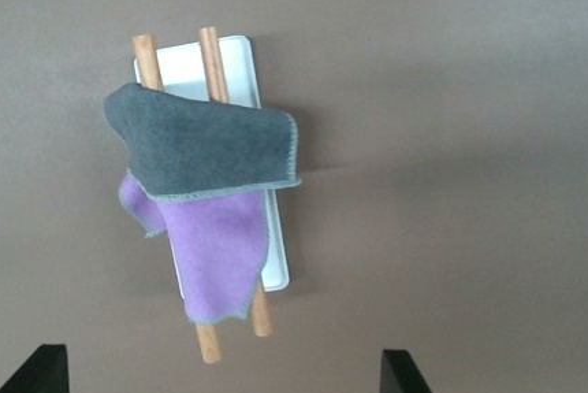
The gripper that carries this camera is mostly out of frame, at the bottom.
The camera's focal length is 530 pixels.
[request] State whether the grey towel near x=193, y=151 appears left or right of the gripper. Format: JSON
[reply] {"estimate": "left"}
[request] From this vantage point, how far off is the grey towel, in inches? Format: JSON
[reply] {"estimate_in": 14.5}
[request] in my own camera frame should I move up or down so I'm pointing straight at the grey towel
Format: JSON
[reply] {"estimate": "up"}
